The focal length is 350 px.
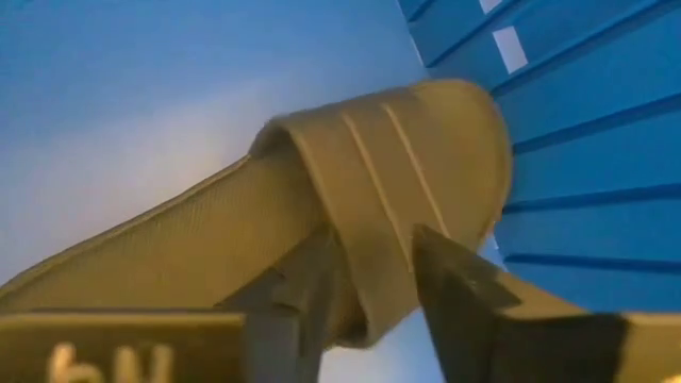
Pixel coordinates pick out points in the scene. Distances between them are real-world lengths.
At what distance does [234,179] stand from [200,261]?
3.3cm

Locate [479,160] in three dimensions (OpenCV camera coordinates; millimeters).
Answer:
(69, -15, 169)

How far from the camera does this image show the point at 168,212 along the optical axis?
0.410 ft

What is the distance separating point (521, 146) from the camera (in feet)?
0.558

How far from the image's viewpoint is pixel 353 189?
0.120 meters

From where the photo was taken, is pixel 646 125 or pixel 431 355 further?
pixel 431 355

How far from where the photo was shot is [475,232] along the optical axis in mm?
160

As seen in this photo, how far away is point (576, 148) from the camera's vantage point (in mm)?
148

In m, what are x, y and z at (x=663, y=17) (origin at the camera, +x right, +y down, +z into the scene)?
(0.104, -0.056, 0.110)

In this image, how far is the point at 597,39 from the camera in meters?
0.127

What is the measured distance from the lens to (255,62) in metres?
0.171

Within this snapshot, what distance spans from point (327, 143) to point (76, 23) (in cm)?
12.4

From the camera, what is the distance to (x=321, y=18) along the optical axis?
0.186 meters

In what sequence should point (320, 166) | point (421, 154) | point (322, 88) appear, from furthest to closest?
point (322, 88) > point (421, 154) > point (320, 166)

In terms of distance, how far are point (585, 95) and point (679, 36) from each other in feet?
0.104

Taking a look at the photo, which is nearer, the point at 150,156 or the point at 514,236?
the point at 150,156

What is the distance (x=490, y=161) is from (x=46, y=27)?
207mm
